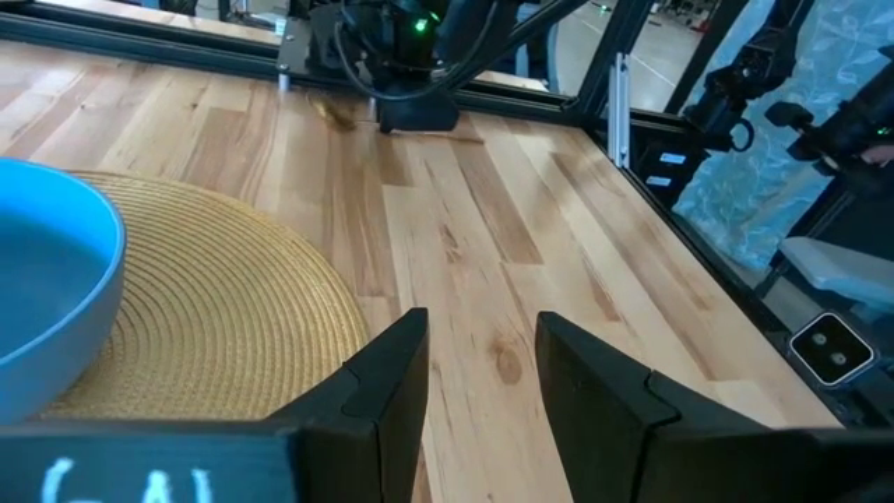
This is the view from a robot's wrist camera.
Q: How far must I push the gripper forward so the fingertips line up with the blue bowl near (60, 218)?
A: 13.1 centimeters
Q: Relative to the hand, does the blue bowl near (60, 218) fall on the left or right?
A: left
